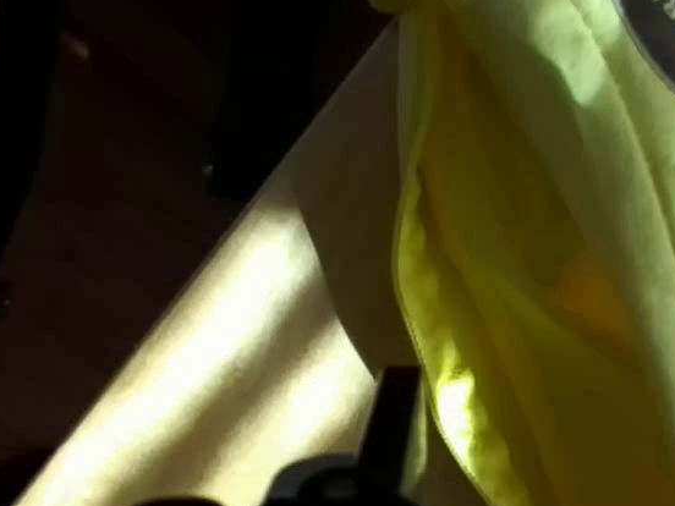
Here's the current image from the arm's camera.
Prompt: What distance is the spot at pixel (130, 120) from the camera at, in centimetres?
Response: Somewhere near 104.0 centimetres.

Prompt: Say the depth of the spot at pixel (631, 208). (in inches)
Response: It's roughly 6.9 inches from the lens.

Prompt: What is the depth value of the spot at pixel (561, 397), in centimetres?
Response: Its depth is about 20.8 centimetres.

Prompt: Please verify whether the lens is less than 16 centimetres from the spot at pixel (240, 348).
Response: No

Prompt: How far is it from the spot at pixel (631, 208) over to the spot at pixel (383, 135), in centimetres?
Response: 7.4 centimetres

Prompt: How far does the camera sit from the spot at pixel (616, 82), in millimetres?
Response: Close to 176 millimetres.

